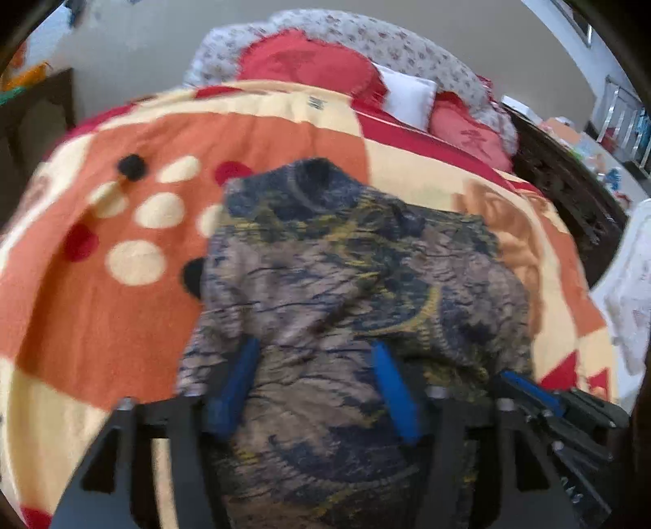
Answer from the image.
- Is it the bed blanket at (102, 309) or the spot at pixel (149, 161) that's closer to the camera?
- The bed blanket at (102, 309).
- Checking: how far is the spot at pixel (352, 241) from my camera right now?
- 14.5 cm.
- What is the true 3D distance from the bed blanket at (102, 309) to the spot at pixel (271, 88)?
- 37.9 cm.
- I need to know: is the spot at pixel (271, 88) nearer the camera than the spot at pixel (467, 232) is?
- Nope.
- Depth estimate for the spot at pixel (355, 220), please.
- 15.5 cm.
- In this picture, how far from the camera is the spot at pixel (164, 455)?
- 7.1 cm.
